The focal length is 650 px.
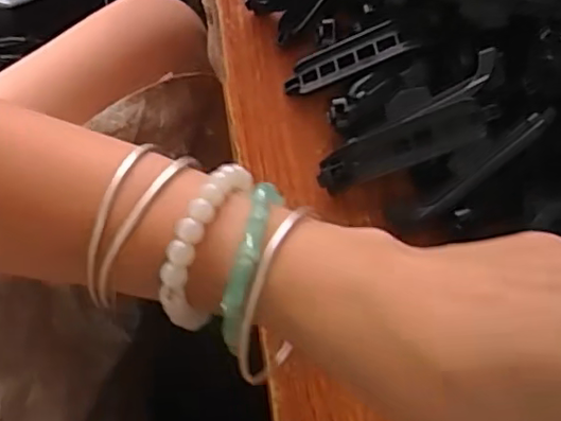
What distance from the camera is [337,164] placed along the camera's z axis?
0.270 m

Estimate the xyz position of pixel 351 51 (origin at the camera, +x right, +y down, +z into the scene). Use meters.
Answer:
(0.032, -0.071, 0.289)

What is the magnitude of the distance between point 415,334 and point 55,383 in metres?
0.239

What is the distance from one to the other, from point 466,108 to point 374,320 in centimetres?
11.5

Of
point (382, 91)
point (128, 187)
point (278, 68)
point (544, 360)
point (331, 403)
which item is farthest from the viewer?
point (278, 68)

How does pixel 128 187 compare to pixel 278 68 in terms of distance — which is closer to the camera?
pixel 128 187

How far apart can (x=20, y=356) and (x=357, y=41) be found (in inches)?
9.37

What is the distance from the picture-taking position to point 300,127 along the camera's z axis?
297mm

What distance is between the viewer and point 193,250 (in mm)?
199

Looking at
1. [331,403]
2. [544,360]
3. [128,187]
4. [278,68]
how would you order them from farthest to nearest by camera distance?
[278,68] > [331,403] > [128,187] > [544,360]

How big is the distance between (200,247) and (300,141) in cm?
11.1

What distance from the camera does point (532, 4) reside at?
26.7 centimetres

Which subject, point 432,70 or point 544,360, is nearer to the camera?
point 544,360

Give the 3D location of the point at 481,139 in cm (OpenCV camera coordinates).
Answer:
(8.0, -2.8, 25.8)

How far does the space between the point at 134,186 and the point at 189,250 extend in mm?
32

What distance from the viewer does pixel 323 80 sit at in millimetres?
291

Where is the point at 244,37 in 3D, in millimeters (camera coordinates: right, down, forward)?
(-17, -84, 314)

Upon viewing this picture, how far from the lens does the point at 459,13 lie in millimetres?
272

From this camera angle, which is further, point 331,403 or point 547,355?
point 331,403

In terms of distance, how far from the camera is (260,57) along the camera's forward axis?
1.018 ft

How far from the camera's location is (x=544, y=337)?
0.175 metres

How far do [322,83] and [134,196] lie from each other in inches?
4.59

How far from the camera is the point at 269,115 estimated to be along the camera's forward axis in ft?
0.988
